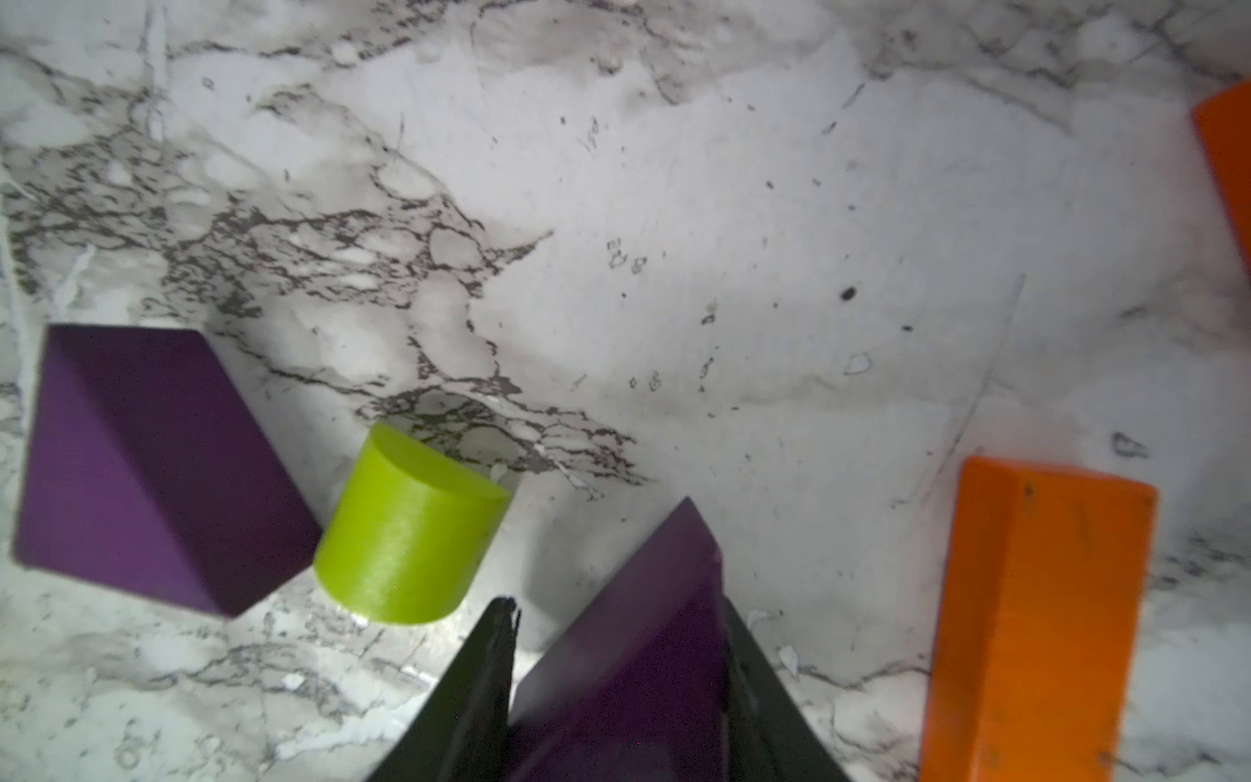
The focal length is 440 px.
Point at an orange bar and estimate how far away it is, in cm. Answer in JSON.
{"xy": [1042, 622], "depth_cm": 8.9}
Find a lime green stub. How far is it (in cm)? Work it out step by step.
Pixel: (413, 534)
Edge pixels: (338, 503), (477, 570)
Size in the image = sqrt((477 - 338)^2 + (570 - 503)^2) = 154 px
Physical size: about 3.2 cm
Distance = focal length * physical size / size in the image = 440 * 3.2 / 154 = 9.1 cm
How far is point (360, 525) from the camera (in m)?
0.089
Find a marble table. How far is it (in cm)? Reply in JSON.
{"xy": [745, 272], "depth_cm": 10.0}
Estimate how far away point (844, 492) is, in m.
0.102
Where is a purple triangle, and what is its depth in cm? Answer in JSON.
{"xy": [636, 649], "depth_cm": 7.5}
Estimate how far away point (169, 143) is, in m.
0.102
